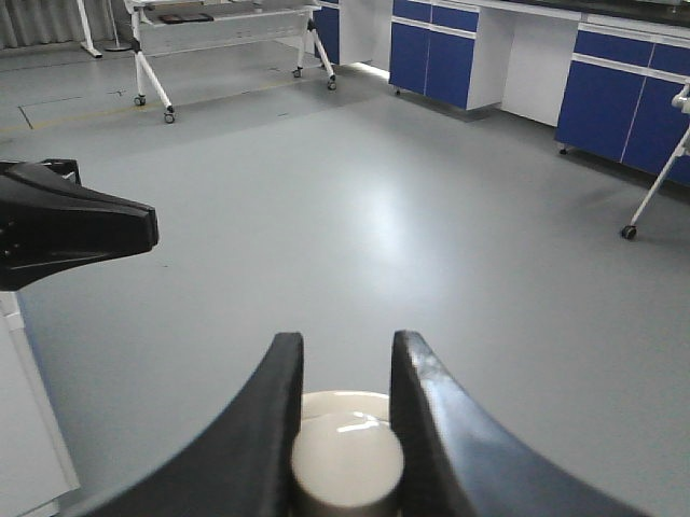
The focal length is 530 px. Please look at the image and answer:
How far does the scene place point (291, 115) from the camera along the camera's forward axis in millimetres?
3556

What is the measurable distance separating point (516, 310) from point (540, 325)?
96mm

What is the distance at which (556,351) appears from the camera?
5.275 ft

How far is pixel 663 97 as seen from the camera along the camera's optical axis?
2369 millimetres

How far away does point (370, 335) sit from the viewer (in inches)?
66.02

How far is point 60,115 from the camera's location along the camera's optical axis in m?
3.510

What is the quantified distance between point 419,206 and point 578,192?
2.565ft

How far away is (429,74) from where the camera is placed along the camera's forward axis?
3529 mm

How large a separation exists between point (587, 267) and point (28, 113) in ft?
11.485

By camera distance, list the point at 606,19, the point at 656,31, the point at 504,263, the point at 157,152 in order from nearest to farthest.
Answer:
the point at 504,263
the point at 656,31
the point at 606,19
the point at 157,152

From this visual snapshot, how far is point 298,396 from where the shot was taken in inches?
3.99

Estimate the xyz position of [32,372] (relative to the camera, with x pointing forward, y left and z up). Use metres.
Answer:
(0.976, 0.570, -0.239)

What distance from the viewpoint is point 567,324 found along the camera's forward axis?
5.621 feet

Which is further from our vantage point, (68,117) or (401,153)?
(68,117)

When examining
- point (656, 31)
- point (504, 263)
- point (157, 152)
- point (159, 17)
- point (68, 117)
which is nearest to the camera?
point (504, 263)

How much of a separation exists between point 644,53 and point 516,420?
73.23 inches

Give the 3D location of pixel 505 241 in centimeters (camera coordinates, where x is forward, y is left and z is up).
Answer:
(215.6, -65.0, -0.1)

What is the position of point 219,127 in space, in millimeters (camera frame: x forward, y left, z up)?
(3352, 791, 720)

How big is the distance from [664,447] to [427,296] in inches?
31.31

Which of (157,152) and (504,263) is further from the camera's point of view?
(157,152)

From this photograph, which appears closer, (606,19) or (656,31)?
(656,31)

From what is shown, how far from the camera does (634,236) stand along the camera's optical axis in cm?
218.4

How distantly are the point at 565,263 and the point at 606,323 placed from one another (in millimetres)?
357
